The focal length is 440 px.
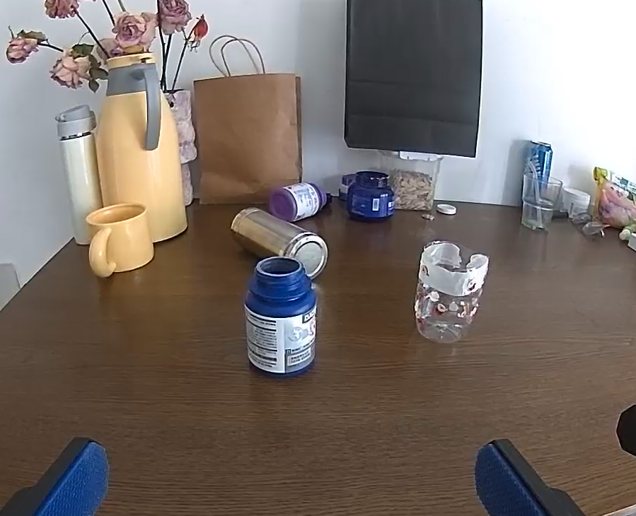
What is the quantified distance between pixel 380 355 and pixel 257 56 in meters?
0.671

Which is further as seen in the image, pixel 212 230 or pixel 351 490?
pixel 212 230

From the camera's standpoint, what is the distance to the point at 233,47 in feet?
2.649

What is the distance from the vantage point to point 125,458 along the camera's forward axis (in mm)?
283

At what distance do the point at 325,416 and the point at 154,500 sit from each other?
15.3 cm

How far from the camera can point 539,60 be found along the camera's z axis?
2.746ft

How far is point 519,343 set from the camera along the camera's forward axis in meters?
0.446

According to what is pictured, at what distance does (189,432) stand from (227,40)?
0.764 m

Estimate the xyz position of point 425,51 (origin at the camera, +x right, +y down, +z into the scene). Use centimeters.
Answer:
(20.1, -38.5, 72.9)

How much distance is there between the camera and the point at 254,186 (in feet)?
2.809

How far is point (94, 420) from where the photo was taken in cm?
31.5

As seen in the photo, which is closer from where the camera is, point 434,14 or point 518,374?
point 518,374

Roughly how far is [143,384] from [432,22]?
0.753m

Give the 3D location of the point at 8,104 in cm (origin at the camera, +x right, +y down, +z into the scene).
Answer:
(-70.9, -39.0, 79.2)

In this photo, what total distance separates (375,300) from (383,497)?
0.283 meters

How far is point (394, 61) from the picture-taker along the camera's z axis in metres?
0.740

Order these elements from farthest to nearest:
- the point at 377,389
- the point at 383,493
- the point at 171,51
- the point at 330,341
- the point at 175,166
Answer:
the point at 171,51
the point at 175,166
the point at 330,341
the point at 377,389
the point at 383,493

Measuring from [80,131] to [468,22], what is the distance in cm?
70.3

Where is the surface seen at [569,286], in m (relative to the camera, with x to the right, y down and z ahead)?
(0.389, 0.032, 0.593)

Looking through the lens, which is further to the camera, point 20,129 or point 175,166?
point 20,129

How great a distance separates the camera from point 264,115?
0.809m

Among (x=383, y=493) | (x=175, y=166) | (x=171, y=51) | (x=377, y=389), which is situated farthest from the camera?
(x=171, y=51)

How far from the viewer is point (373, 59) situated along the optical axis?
0.741m
